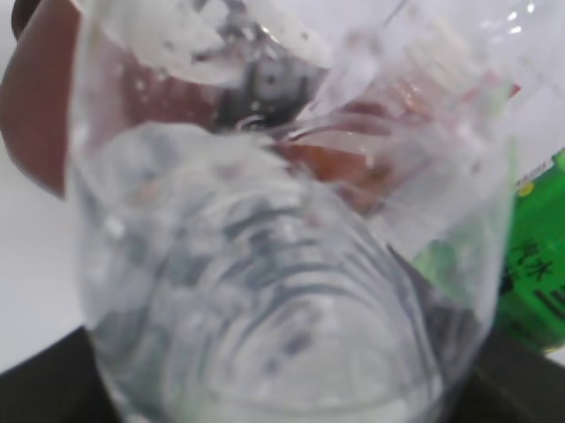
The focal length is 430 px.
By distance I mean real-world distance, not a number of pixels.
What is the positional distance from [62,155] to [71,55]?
0.043m

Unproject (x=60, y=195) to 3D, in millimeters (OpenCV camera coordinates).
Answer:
(-98, 0, 192)

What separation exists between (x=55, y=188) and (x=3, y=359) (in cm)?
7.6

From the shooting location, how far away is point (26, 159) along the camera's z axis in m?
0.184

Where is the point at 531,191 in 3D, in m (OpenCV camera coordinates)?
(0.092, -0.001, 0.162)

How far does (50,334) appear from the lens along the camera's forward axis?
155mm

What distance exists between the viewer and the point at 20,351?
143 mm

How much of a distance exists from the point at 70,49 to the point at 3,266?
8.3 centimetres

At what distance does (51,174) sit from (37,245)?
31mm

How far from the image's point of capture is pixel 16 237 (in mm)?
171

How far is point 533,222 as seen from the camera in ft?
0.499

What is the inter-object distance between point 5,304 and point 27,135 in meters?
0.069

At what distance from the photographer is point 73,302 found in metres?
0.169

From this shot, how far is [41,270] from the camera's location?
0.555ft

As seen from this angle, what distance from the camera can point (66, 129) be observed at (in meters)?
0.174

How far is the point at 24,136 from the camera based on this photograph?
180 millimetres

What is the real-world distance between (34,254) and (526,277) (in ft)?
0.600

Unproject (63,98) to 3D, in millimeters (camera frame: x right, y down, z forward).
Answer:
(-85, -37, 168)
